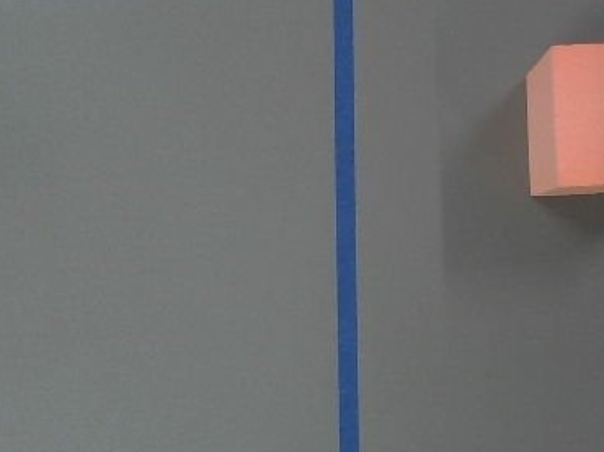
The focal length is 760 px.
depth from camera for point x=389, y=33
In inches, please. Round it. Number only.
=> 15
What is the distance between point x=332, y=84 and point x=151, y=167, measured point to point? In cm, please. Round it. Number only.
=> 10
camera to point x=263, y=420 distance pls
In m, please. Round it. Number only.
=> 0.39
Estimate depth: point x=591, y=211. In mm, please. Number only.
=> 373
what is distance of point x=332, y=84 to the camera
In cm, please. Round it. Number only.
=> 39
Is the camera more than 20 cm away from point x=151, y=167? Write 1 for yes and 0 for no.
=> 1
